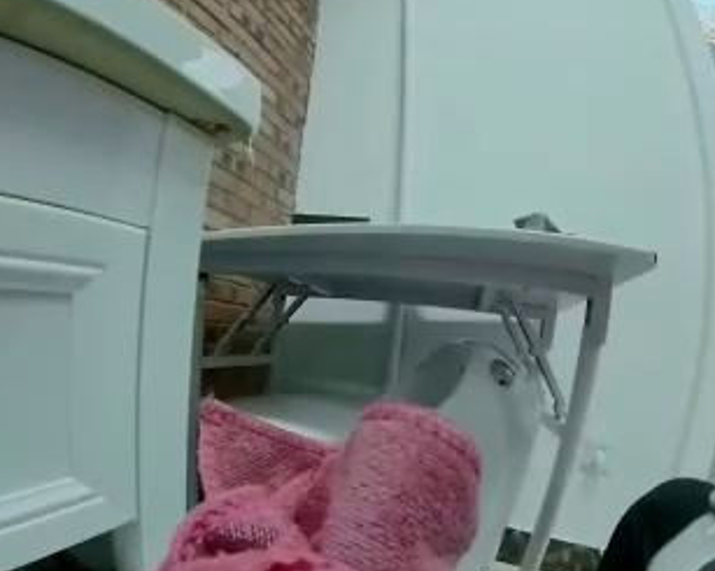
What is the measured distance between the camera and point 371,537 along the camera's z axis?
59mm

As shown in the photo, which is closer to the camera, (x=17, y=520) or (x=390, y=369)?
(x=17, y=520)

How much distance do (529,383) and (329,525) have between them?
611mm

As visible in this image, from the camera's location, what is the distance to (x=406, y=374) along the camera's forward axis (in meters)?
1.035

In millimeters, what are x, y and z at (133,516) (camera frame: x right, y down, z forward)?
(-168, 165, 189)

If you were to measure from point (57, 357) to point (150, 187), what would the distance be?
13.4 centimetres

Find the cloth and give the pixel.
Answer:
[324, 569]

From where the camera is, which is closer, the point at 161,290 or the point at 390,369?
the point at 161,290

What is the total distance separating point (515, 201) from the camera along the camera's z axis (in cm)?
106.8

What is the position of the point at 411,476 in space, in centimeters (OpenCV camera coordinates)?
(1.3, 4.1, 7.0)

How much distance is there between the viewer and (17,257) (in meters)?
0.143

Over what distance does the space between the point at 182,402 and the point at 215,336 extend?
0.717m

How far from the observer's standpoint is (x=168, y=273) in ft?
0.802

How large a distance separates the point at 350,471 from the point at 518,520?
108.3 cm

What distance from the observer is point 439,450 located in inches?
2.94

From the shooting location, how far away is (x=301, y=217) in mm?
746

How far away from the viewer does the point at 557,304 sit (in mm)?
718

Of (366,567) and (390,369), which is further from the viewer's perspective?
(390,369)
